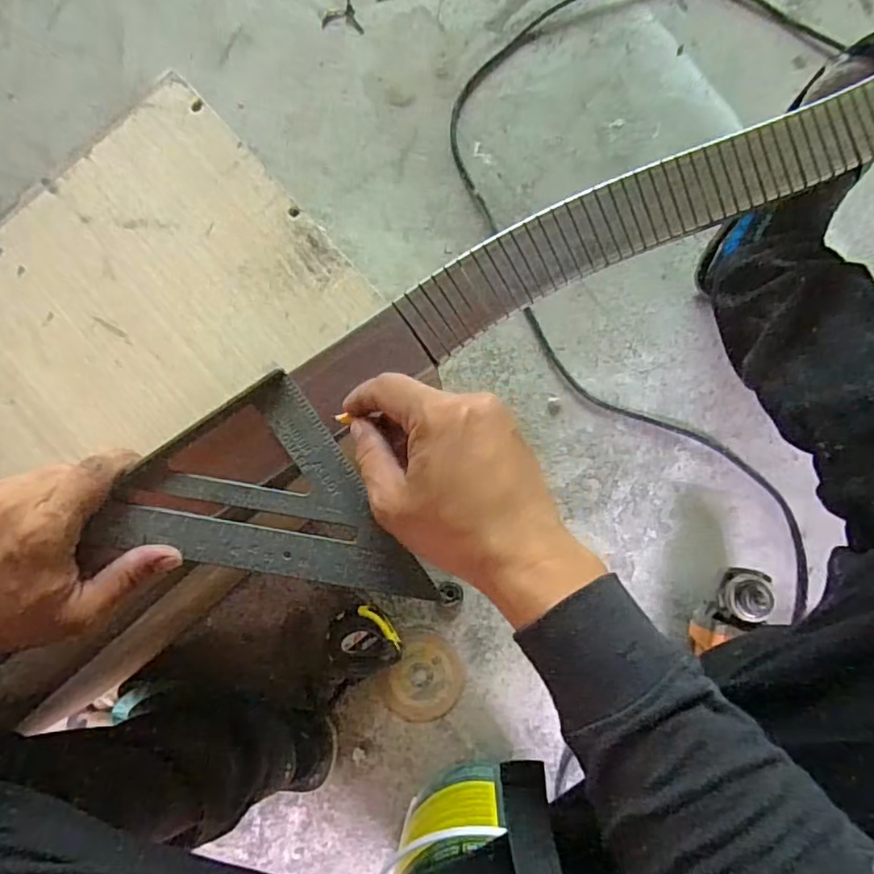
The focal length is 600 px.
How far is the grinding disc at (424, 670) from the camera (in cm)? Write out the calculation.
Edge pixels: (423, 629), (423, 723)
Physical size ≈ 10.4 cm
Size in the image = 723 − 629 = 94 px
Distance = focal length × physical size / size in the image = 600 × 10.4 / 94 = 66.4 cm
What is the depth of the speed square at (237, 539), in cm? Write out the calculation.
Edge pixels: (81, 546), (449, 583)
Physical size ≈ 23.4 cm
Size in the image = √((449 − 81)² + (583 − 546)²) = 370 px
Distance = focal length × physical size / size in the image = 600 × 23.4 / 370 = 37.9 cm
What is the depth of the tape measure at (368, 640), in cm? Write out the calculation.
Edge pixels: (325, 643), (401, 643)
Physical size ≈ 8.2 cm
Size in the image = 401 − 325 = 76 px
Distance = focal length × physical size / size in the image = 600 × 8.2 / 76 = 64.7 cm
